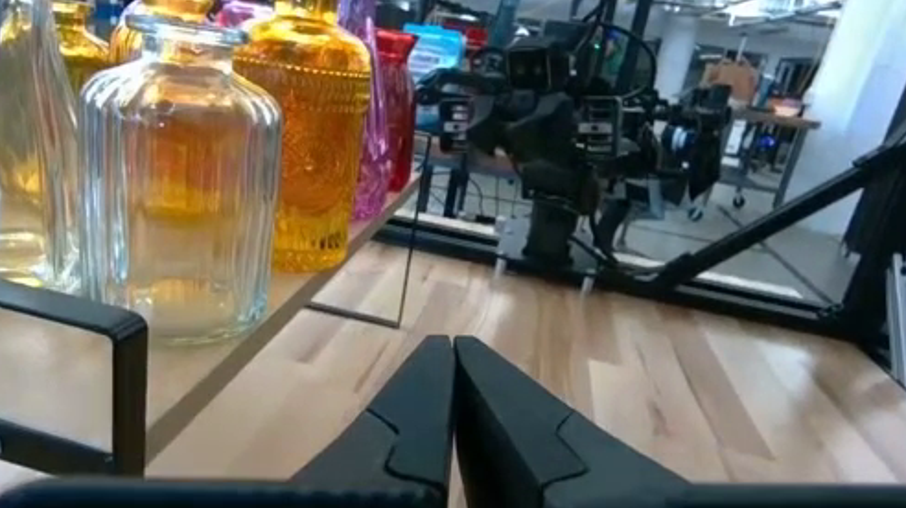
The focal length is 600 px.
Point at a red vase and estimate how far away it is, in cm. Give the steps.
Position in the image: (393, 41)
Edge pixels: (395, 32), (395, 190)
Apparent size = 190 - 32 = 158 px
True size ~ 10.8 cm
Depth = focal length * true size / apparent size = 600 * 10.8 / 158 = 41.0 cm
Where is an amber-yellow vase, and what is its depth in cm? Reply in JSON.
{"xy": [302, 59], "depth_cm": 23.7}
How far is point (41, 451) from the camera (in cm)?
14.2
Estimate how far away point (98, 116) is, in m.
0.170
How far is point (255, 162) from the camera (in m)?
0.186
